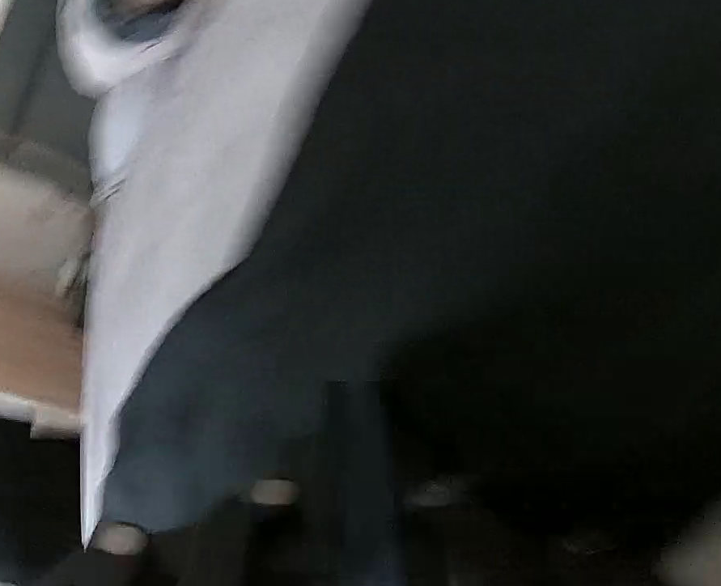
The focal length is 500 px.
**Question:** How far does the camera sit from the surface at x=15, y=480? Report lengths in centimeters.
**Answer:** 100.1 cm.

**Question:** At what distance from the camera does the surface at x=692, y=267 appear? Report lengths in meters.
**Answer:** 0.090 m.

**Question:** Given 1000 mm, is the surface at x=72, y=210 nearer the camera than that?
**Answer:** No.

